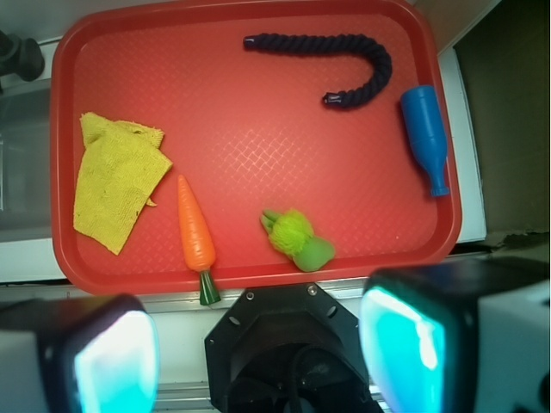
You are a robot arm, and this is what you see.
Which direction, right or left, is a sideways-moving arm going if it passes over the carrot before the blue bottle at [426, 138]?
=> right
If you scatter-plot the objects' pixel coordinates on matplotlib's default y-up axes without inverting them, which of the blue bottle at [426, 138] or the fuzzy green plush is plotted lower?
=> the blue bottle
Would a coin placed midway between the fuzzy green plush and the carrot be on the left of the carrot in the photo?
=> no
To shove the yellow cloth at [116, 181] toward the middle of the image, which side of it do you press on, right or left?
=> left
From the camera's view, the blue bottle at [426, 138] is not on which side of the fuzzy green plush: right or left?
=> left
